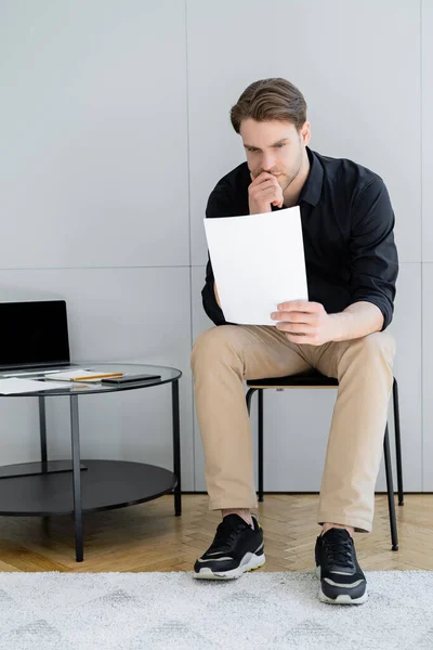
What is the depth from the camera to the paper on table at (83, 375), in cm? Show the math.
Edges: (44, 375), (121, 375)
Actual size across the line of sight ≈ 22.7 cm
Size in the image = 121 − 44 = 77 px
Focal length ≈ 790 px
Depth = focal length × actual size / size in the image = 790 × 22.7 / 77 = 232.9 cm
